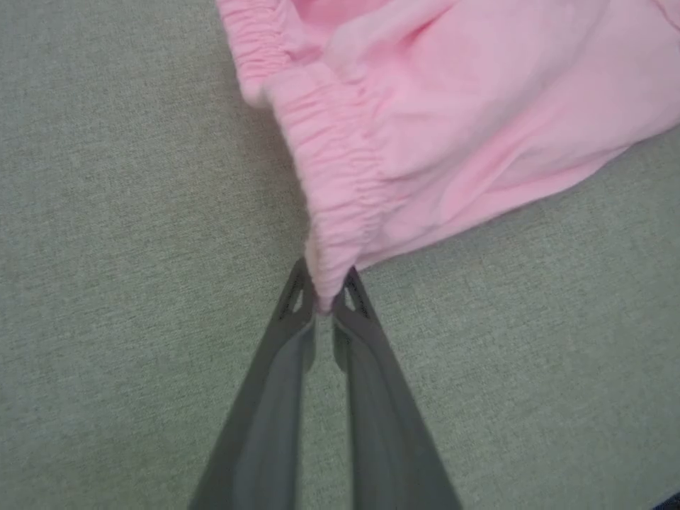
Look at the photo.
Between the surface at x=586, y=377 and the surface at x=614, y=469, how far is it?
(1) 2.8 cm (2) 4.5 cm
2
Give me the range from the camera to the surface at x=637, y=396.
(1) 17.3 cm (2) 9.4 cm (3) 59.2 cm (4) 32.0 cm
1
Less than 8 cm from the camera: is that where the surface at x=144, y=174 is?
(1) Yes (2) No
2
